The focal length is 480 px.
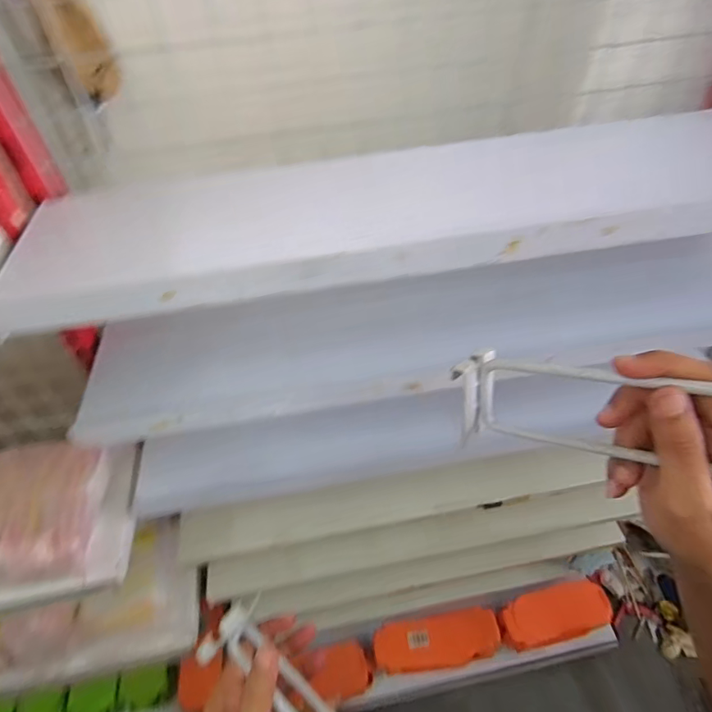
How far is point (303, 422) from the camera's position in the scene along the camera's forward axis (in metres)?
0.662

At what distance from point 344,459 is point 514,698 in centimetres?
105.0

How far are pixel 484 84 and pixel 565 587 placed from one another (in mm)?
1204

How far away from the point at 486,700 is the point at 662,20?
1491 millimetres

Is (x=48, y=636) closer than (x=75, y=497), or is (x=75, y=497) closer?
(x=75, y=497)

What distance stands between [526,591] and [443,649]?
10.08 inches

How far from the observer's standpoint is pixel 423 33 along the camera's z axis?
533 mm

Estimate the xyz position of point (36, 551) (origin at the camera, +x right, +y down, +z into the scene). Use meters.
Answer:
(-0.384, 0.235, 0.575)

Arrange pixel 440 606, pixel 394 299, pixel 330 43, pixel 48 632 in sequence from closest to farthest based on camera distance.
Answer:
pixel 330 43
pixel 394 299
pixel 48 632
pixel 440 606

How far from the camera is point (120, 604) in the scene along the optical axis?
0.906 m

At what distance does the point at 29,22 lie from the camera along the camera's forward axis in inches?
23.71

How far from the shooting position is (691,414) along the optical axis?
0.741ft

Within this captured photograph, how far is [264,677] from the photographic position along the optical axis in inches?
12.18

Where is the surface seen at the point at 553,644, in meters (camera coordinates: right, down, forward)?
(0.495, 0.723, 1.201)

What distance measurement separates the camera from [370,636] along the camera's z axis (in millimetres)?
1248

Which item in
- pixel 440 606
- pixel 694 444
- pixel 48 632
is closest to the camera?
pixel 694 444

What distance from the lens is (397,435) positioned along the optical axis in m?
0.677

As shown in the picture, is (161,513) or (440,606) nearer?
(161,513)

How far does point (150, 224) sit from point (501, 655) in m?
1.258

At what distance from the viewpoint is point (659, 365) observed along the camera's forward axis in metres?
0.230

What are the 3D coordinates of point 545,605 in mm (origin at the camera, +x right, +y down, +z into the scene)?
(481, 636, 1219)

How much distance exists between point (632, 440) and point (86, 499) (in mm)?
628
